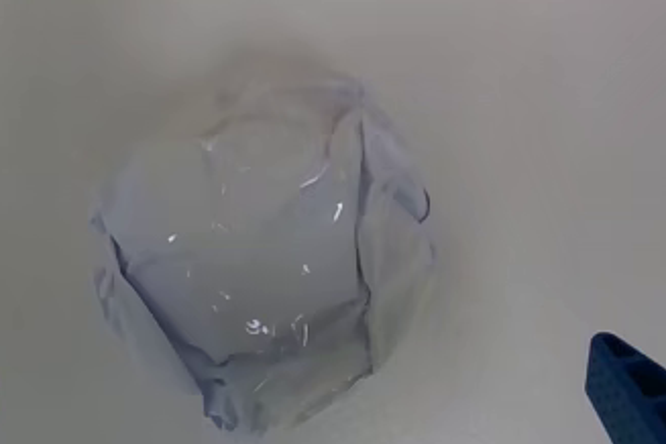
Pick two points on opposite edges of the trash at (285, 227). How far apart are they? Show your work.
Physical size ≈ 6.7 cm
Edge pixels: (152, 368), (388, 120)
Apparent size = √((388 − 152)² + (368 − 120)²) = 342 px
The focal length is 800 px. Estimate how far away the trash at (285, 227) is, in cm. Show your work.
Distance = focal length × physical size ÷ apparent size = 800 × 6.7 ÷ 342 = 15.7 cm
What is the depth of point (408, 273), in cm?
16.3
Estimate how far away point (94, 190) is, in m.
0.216
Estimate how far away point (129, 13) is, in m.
0.228
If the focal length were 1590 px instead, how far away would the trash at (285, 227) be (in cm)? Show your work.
Distance = focal length × physical size ÷ apparent size = 1590 × 6.7 ÷ 342 = 31.1 cm
